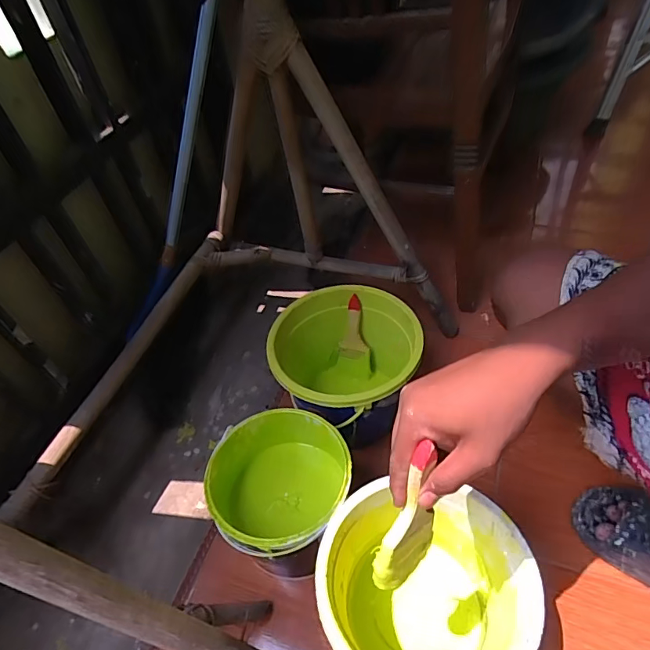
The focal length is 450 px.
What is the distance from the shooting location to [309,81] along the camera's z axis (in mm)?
697

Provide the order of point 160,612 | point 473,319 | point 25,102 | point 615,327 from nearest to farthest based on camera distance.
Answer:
point 615,327
point 160,612
point 25,102
point 473,319

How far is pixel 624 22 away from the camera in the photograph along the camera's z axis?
1908 millimetres

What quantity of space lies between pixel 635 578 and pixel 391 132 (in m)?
0.866

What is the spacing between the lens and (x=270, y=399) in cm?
92.0

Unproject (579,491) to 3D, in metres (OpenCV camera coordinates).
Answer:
(0.409, 0.268, 0.689)

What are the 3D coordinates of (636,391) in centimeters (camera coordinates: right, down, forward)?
(31.1, 6.8, 43.3)

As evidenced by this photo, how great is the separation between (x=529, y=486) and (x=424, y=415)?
1.697ft

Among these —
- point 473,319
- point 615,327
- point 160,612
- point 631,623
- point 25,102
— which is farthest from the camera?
point 473,319

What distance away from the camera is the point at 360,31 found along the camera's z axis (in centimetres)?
72.3

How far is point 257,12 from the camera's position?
0.631 metres

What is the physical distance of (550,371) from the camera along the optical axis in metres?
0.302

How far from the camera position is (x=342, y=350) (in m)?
0.831

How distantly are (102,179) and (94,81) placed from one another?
0.156m

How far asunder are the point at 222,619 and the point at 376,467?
0.317 m

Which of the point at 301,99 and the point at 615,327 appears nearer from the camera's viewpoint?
the point at 615,327

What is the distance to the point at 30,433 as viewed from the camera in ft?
2.523

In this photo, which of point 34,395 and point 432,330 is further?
point 432,330

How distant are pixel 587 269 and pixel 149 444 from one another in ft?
2.594

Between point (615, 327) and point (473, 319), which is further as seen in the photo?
point (473, 319)

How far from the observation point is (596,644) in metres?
0.548

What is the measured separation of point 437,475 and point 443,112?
0.727 meters

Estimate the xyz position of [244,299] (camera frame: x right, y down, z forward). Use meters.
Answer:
(-0.193, -0.057, 1.130)
